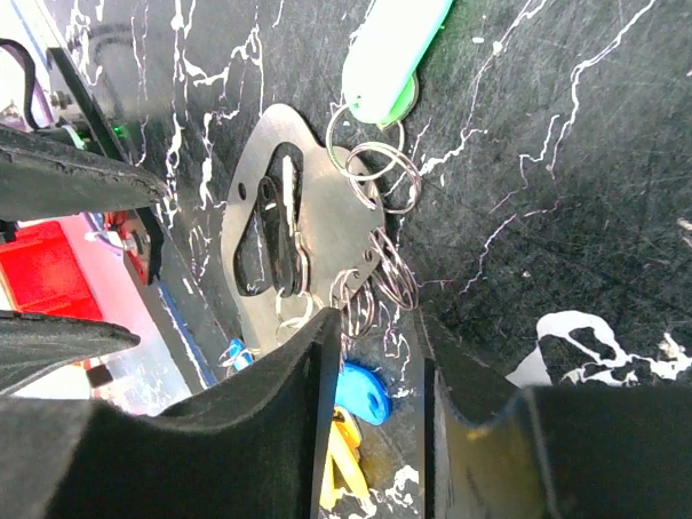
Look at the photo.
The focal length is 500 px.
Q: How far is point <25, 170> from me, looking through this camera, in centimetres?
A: 15.3 cm.
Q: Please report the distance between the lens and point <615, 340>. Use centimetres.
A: 10.3 cm.
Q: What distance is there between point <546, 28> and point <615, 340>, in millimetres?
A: 68 mm.
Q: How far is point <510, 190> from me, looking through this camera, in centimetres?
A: 11.4 cm.
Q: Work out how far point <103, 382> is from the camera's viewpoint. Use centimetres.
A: 77.8 cm.
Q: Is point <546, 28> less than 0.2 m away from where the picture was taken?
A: Yes.
